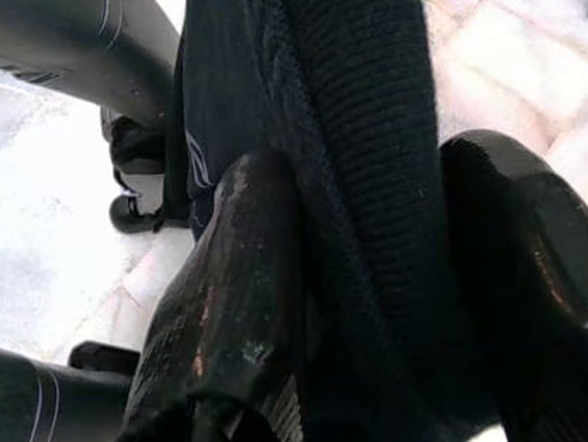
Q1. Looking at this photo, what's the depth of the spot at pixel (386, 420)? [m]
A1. 0.08 m, roughly.

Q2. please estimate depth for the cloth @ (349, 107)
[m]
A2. The camera is 0.07 m from the cloth @ (349, 107).

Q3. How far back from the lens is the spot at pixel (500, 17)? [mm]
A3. Close to 977 mm.

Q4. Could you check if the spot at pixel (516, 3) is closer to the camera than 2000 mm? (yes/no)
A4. Yes

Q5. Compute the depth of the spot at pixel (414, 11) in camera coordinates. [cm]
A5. About 7 cm.

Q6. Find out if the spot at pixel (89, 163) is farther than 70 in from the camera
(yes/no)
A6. No

